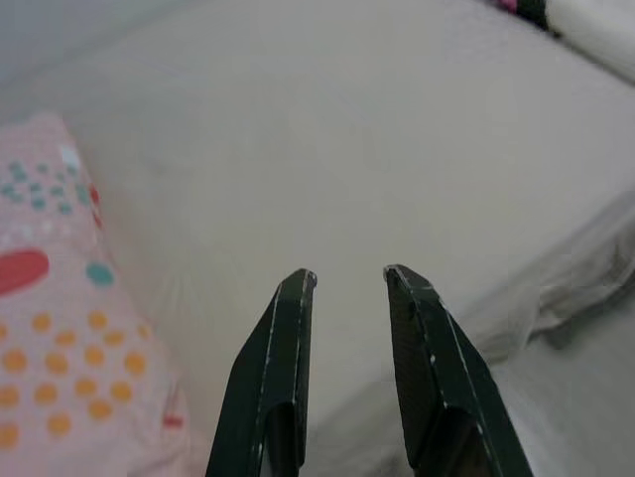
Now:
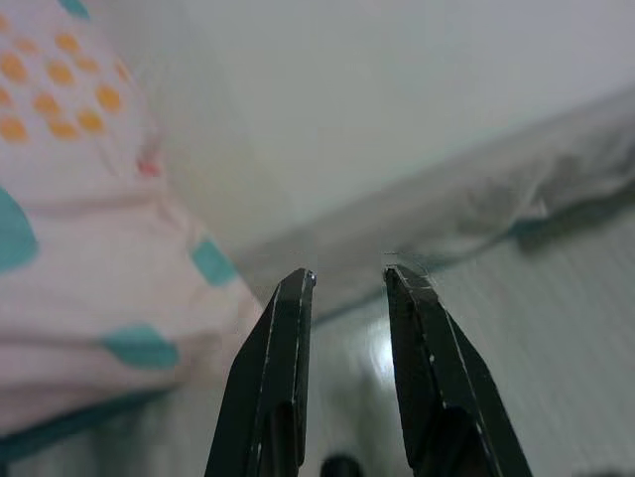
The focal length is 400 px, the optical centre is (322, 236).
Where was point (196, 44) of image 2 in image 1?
[194, 257]
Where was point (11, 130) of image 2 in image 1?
[53, 433]
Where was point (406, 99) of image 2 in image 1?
hidden
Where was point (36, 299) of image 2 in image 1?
out of view
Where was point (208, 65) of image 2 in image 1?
[207, 275]
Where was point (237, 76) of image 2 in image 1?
[234, 279]
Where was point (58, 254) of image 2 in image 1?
out of view
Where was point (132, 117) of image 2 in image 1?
[151, 374]
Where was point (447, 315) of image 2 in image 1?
on the gripper
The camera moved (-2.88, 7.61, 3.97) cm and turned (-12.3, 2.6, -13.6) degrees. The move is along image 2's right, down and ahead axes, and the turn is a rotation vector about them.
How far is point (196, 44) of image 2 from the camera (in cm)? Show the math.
Match in image 1: (194, 257)
Lens distortion: small
With the camera's turn undone = (194, 257) rotated by (12.3, -2.6, 13.6) degrees = (180, 137)
Disparity in y = 137 - 44 = 93 px
Pixels from centre = 137 - 236 = -99 px
Depth = (focal length · move down - pixels from centre · move ahead) / disparity = (400 · 7.61 - (-99) · 3.97) / 93 = (3044 - (-393.03)) / 93 = 3437.03 / 93 = 37.0 cm
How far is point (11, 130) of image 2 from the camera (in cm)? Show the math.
Match in image 1: (53, 433)
Lens distortion: small
With the camera's turn undone = (53, 433) rotated by (12.3, -2.6, 13.6) degrees = (15, 274)
Disparity in y = 274 - 130 = 144 px
Pixels from centre = 274 - 236 = 38 px
Depth = (focal length · move down - pixels from centre · move ahead) / disparity = (400 · 7.61 - 38 · 3.97) / 144 = (3044 - 150.86) / 144 = 2893.14 / 144 = 20.1 cm
